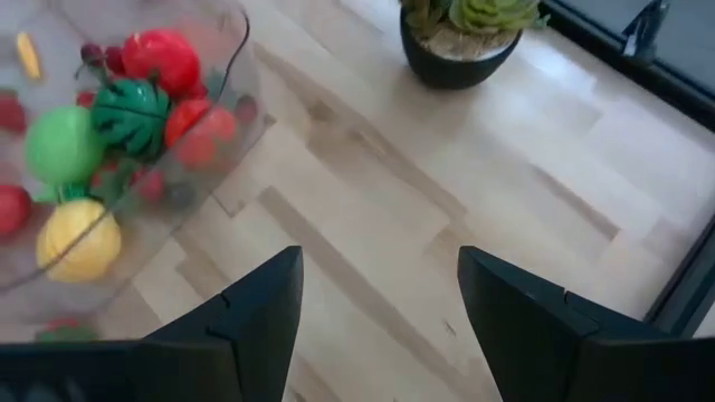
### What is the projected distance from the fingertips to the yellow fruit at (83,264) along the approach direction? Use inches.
4.8

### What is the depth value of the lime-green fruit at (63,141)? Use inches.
10.8

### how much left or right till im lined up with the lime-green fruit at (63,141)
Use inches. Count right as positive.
-9.3

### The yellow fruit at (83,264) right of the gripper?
no

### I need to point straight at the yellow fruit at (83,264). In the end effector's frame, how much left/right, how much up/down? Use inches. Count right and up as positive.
[-7.9, -2.9]

